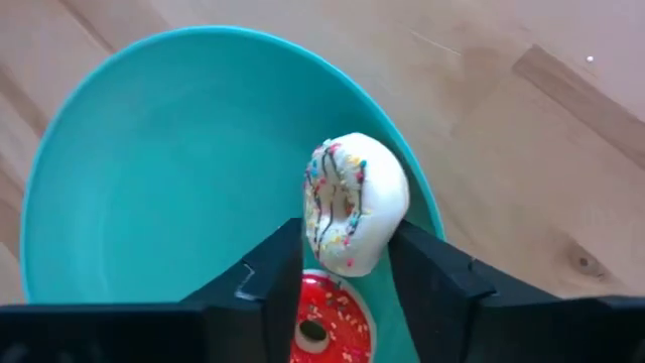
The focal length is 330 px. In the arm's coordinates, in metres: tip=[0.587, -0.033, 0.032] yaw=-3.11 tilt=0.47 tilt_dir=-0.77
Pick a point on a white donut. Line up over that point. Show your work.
White donut: pixel (357, 193)
Where the gripper would land: (352, 235)
Offset right in the image: about 0.004 m
Offset up in the image: about 0.015 m
Image right, in the arm's axes = (cos(yaw), sin(yaw)) = (cos(-3.11), sin(-3.11)) = (-1.000, -0.032)
Image up, in the arm's axes = (-sin(yaw), cos(yaw)) = (0.032, -1.000)
Move = offset right * image right + offset up * image up = 0.004 * (-1.000, -0.032) + 0.015 * (0.032, -1.000) = (-0.004, -0.015) m
Goal = tip + move = (0.587, -0.033) + (-0.004, -0.015) = (0.583, -0.048) m
Distance to move = sqrt((-0.004)^2 + (-0.015)^2) = 0.016 m
Lined up to begin with (within 0.02 m)? 0.016 < 0.02, so yes
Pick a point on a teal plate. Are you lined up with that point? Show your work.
Teal plate: pixel (186, 130)
Where the gripper would land: (352, 235)
Offset right in the image: about -0.088 m
Offset up in the image: about 0.041 m
Image right, in the arm's axes = (cos(yaw), sin(yaw)) = (cos(-3.11), sin(-3.11)) = (-1.000, -0.032)
Image up, in the arm's axes = (-sin(yaw), cos(yaw)) = (0.032, -1.000)
Move = offset right * image right + offset up * image up = -0.088 * (-1.000, -0.032) + 0.041 * (0.032, -1.000) = (0.089, -0.038) m
Goal = tip + move = (0.587, -0.033) + (0.089, -0.038) = (0.676, -0.071) m
Distance to move = sqrt(0.089^2 + (-0.038)^2) = 0.097 m
Lined up (within 0.02 m)? 0.097 >= 0.02, so no
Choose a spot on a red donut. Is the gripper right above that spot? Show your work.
Red donut: pixel (335, 322)
Where the gripper would land: (352, 235)
Offset right in the image: about -0.010 m
Offset up in the image: about -0.036 m
Image right, in the arm's axes = (cos(yaw), sin(yaw)) = (cos(-3.11), sin(-3.11)) = (-1.000, -0.032)
Image up, in the arm's axes = (-sin(yaw), cos(yaw)) = (0.032, -1.000)
Move = offset right * image right + offset up * image up = -0.010 * (-1.000, -0.032) + (-0.036) * (0.032, -1.000) = (0.009, 0.036) m
Goal = tip + move = (0.587, -0.033) + (0.009, 0.036) = (0.596, 0.003) m
Distance to move = sqrt(0.009^2 + 0.036^2) = 0.037 m
Lined up (within 0.02 m)? 0.037 >= 0.02, so no
